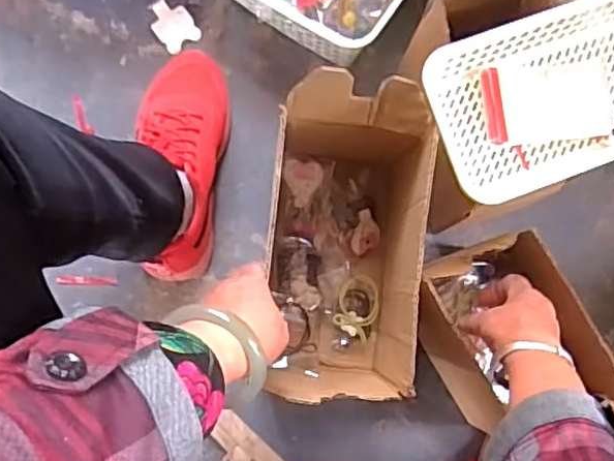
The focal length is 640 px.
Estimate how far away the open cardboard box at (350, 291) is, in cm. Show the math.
Opposite edges: (346, 70), (314, 404)
True span ≈ 32.0 cm
Span in the image = √((346 - 314)² + (404 - 70)²) = 336 px
Distance = focal length × true span / span in the image = 640 × 32.0 / 336 = 61.0 cm
